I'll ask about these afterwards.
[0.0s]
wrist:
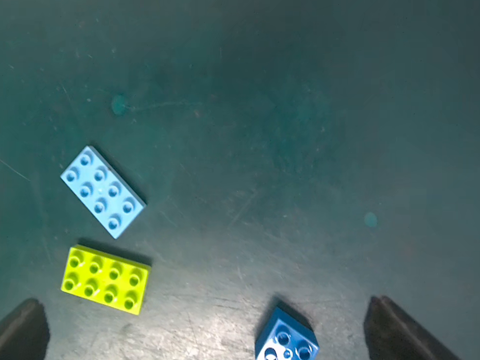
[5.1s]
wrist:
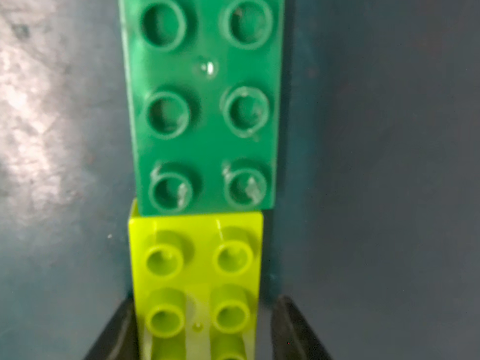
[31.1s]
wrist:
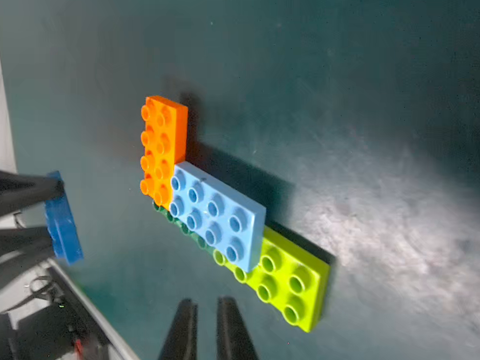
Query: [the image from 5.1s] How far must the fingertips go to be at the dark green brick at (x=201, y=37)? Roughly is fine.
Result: The dark green brick at (x=201, y=37) is located 3 inches from the end effector's fingertips.
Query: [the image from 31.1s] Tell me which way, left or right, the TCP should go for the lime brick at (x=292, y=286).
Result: Relative to my fingers, the lime brick at (x=292, y=286) is on my right.
